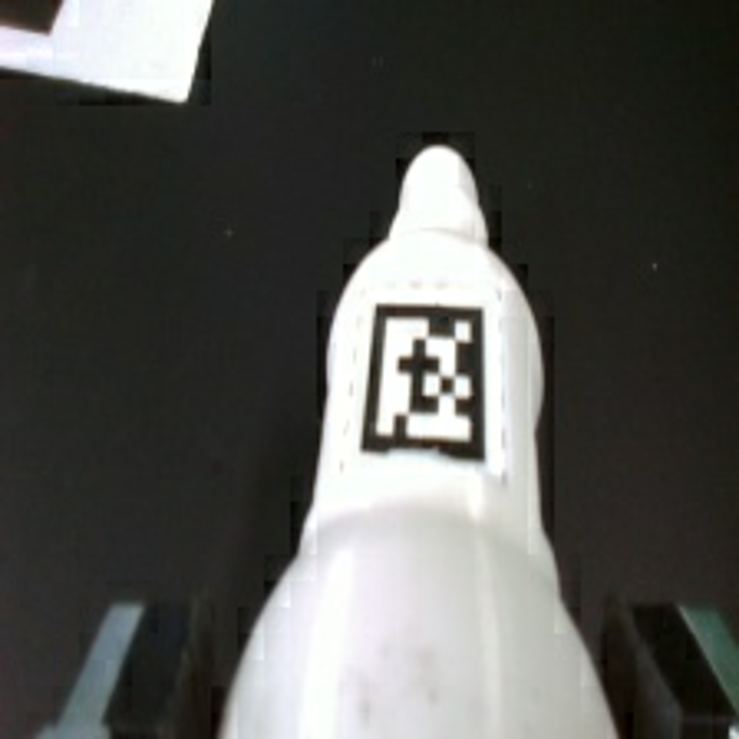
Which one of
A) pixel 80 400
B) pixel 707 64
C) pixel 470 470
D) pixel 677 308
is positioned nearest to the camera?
pixel 470 470

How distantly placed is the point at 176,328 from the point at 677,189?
0.511 ft

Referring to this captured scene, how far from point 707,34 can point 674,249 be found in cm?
7.0

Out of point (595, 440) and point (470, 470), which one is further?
point (595, 440)

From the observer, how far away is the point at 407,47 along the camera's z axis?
0.183m

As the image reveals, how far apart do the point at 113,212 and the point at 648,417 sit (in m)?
0.153

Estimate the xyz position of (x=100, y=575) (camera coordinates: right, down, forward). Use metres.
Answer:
(-0.062, 0.027, 0.118)

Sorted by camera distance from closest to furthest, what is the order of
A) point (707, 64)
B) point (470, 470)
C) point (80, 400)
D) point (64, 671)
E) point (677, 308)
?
point (470, 470), point (64, 671), point (80, 400), point (677, 308), point (707, 64)

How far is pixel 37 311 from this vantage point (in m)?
0.139

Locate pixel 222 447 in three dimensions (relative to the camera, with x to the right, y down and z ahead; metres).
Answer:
(-0.038, 0.012, 0.130)

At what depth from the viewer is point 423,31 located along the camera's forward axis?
18.6cm

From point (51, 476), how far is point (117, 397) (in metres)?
0.018

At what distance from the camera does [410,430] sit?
2.87 inches

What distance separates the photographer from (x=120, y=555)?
4.70 inches

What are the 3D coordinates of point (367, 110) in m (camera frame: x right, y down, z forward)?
(-0.002, -0.047, 0.172)

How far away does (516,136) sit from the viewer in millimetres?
171

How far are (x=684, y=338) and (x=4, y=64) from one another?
0.215m

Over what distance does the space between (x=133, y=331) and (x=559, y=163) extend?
0.430 ft

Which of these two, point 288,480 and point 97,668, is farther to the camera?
point 288,480

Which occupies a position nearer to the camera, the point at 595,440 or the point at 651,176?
the point at 595,440

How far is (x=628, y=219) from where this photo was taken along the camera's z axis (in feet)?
0.534

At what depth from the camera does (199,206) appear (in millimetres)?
154

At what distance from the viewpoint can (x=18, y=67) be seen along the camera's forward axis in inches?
6.64
